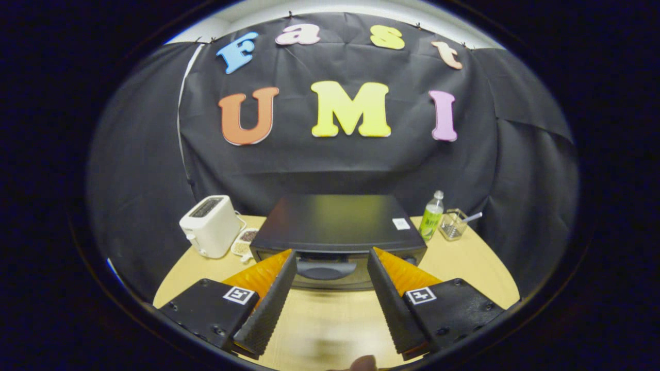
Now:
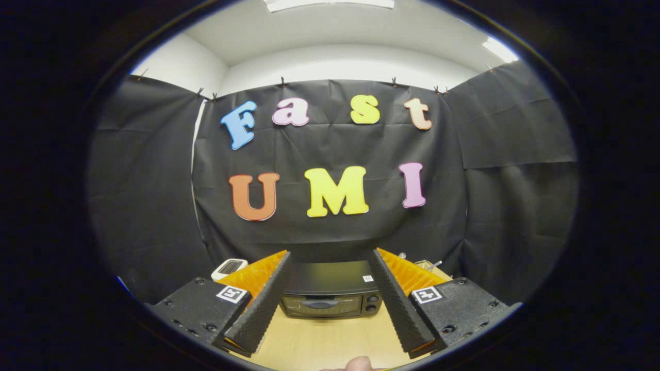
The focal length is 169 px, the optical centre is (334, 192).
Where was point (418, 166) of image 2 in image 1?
[451, 97]
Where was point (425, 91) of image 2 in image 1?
[452, 42]
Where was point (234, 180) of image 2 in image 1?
[225, 101]
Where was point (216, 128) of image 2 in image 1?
[211, 61]
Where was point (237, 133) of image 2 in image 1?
[234, 59]
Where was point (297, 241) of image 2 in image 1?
[297, 169]
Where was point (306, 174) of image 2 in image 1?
[313, 87]
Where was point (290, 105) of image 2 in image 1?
[297, 30]
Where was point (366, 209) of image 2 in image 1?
[387, 132]
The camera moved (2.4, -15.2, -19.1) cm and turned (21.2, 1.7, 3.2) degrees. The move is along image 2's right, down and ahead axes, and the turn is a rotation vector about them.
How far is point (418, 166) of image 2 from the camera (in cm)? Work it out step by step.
Match in image 1: (451, 97)
Lens distortion: too large to triangulate
Estimated depth ~ 96.4 cm
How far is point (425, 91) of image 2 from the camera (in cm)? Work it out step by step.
Match in image 1: (452, 42)
Lens distortion: too large to triangulate
Estimated depth ~ 105.0 cm
